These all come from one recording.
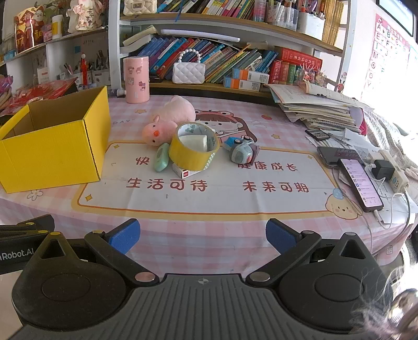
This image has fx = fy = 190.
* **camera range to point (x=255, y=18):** 547 millimetres
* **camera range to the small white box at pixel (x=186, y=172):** 330 millimetres
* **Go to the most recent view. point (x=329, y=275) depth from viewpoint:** 49 millimetres
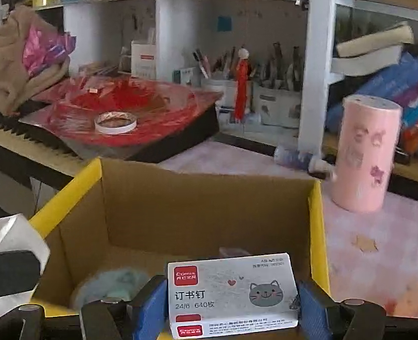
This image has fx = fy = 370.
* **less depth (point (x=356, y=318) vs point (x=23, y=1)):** point (x=356, y=318)
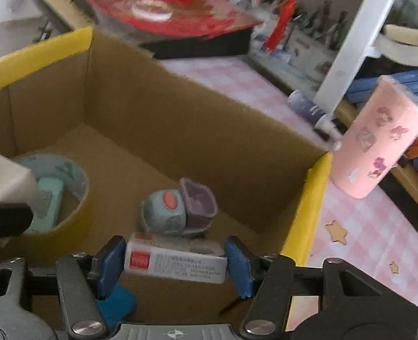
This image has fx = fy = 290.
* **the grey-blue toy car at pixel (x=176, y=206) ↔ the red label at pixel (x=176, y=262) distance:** 96 millimetres
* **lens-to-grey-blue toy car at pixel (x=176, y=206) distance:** 222 millimetres
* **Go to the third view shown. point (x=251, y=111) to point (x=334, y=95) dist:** 329 millimetres
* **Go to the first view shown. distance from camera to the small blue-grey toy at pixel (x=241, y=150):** 356 millimetres
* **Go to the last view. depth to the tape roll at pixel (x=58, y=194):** 218 millimetres
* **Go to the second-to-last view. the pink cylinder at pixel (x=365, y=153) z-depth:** 489 millimetres
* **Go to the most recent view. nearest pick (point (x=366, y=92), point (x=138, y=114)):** point (x=138, y=114)
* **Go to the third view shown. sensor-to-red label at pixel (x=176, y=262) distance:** 127 millimetres
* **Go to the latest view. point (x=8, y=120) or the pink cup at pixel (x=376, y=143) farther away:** the pink cup at pixel (x=376, y=143)
